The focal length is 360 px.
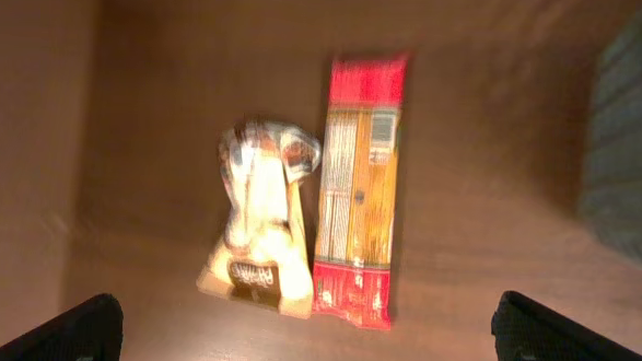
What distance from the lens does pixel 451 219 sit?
398 mm

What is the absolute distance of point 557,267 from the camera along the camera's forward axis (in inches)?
14.42

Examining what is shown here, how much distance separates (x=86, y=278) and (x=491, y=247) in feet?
1.856

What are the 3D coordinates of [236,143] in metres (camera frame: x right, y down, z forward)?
(-0.108, -0.047, 0.457)

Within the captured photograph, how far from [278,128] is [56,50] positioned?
363 millimetres

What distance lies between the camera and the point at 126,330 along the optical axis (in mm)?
504

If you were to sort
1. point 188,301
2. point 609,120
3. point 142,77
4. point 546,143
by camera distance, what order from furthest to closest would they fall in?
point 142,77 → point 188,301 → point 546,143 → point 609,120

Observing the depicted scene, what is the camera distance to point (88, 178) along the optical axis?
1.792ft

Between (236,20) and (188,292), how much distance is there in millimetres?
382

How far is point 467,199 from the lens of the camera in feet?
1.298

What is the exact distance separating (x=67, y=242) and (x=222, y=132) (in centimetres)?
31.1

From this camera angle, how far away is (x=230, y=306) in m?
0.464

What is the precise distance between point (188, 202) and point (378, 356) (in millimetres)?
317

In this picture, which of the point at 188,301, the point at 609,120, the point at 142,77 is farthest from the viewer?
the point at 142,77

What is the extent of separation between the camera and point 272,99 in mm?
471

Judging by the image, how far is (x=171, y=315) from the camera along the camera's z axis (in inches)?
19.15

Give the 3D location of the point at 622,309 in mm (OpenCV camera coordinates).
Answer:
(302, 128, 348)

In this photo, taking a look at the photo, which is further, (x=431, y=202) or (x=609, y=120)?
(x=431, y=202)

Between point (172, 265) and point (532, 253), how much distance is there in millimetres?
450

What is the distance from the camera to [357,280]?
0.393m

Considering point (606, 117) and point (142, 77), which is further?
point (142, 77)

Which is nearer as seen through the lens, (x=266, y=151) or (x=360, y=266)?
(x=360, y=266)

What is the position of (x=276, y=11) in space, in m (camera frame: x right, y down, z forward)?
(-0.060, -0.228, 0.481)
